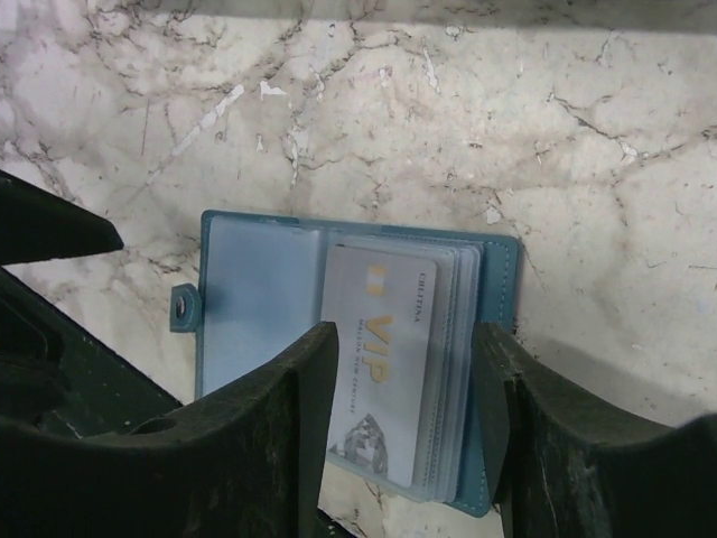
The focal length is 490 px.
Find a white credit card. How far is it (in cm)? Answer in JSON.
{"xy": [380, 285], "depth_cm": 18.8}
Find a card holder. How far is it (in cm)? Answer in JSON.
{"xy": [251, 307], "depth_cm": 22.3}
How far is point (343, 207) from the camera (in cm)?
21.2
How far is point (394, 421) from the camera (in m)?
0.187
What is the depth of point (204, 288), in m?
0.234
